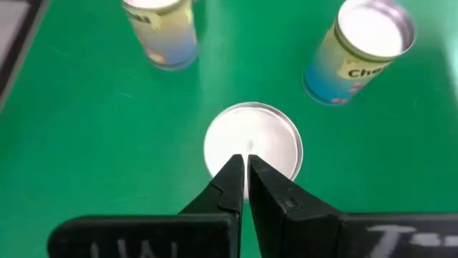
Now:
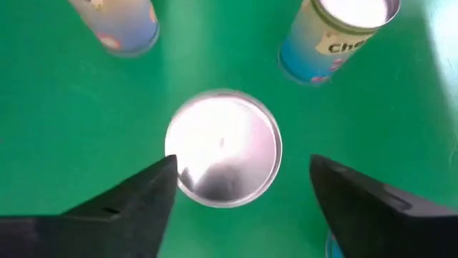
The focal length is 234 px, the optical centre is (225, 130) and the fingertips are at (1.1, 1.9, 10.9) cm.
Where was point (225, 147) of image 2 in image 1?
[254, 149]
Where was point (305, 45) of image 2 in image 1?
[327, 69]
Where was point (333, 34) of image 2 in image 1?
[352, 61]
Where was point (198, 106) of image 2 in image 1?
[233, 114]
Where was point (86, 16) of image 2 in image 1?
[141, 35]
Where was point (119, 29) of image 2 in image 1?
[167, 47]
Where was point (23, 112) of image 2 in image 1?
[77, 112]
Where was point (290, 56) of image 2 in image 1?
[313, 79]
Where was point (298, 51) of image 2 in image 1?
[321, 74]
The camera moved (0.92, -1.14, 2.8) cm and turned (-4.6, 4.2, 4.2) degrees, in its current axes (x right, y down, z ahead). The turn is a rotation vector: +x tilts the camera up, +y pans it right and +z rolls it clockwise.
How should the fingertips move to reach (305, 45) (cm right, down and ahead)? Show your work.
In image 1: (327, 69)
Lens distortion: small
Corrected for the turn = (327, 69) rotated by (4.6, -4.2, -4.2) degrees = (304, 44)
Parallax in x = 304 − 305 = -1 px, too small to triangulate
Depth ≈ 20.9 cm
Right of the camera = (x − centre x) × depth / focal length = (305 − 225) × 20.9 / 234 = 7.1 cm
Down from the camera = (y − centre y) × depth / focal length = (45 − 130) × 20.9 / 234 = -7.6 cm
Offset = (right, down, depth) − fingertips = (7.1, -7.6, 20.9) − (1.1, 1.9, 10.9) = (6.0, -9.5, 10.0) cm
Would the fingertips close on that exact spot? no
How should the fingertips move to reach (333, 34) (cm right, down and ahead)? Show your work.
In image 1: (352, 61)
Lens distortion: small
Corrected for the turn = (352, 61) rotated by (4.6, -4.2, -4.2) degrees = (328, 34)
Parallax in x = 328 − 333 = -5 px, too small to triangulate
Depth ≈ 18.0 cm
Right of the camera = (x − centre x) × depth / focal length = (333 − 225) × 18.0 / 234 = 8.3 cm
Down from the camera = (y − centre y) × depth / focal length = (34 − 130) × 18.0 / 234 = -7.4 cm
Offset = (right, down, depth) − fingertips = (8.3, -7.4, 18.0) − (1.1, 1.9, 10.9) = (7.2, -9.3, 7.1) cm
Would the fingertips close on that exact spot? no
